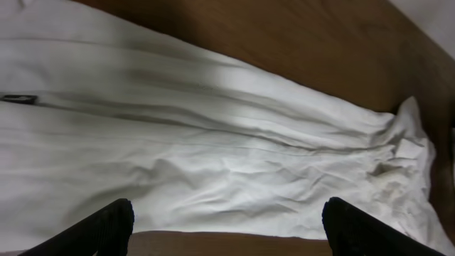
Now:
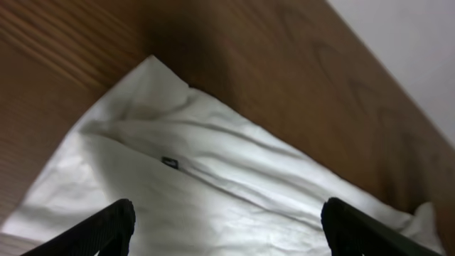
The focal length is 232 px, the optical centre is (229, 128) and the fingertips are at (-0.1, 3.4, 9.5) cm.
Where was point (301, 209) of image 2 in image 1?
[256, 126]
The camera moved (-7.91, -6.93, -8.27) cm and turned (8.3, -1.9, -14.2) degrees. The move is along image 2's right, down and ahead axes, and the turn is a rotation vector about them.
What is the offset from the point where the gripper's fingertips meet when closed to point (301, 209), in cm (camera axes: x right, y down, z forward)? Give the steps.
Match in image 1: (256, 126)
Lens distortion: small
With the camera's turn undone = (256, 126) rotated by (-8.3, 1.9, 14.2) degrees = (260, 167)
Shift in y = 167 - 209 = -42 px
Pixels from centre = 167 - 128 = 39 px
Depth = (focal length * move down - pixels from centre * move ahead) / shift = (232 * (-6.93) - 39 * (-8.27)) / (-42) = (-1607.76 - (-322.53)) / (-42) = -1285.23 / (-42) = 30.6 cm
Right of the camera ≈ 9.7 cm
Down from the camera ≈ 10.8 cm
Offset = (right, down, depth) - fingertips = (9.7, 10.8, 30.6) - (-0.1, 3.4, 9.5) = (9.8, 7.4, 21.1) cm
Between the fingers? no
